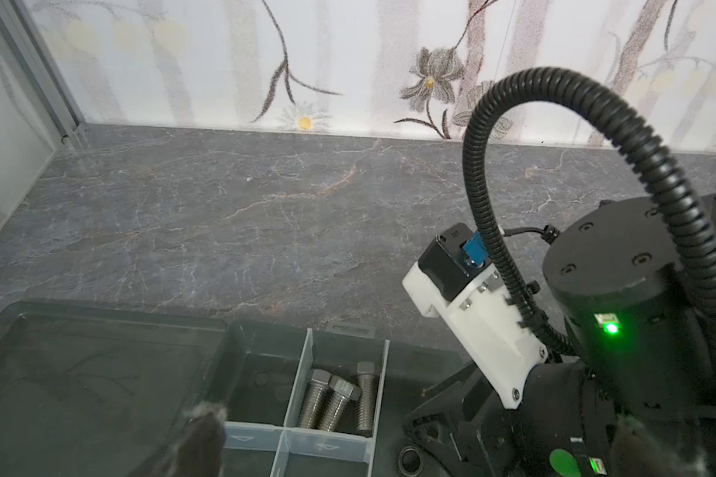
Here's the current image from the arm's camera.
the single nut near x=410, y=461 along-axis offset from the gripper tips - 13.7 centimetres
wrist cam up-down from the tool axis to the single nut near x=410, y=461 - 22.5 centimetres down
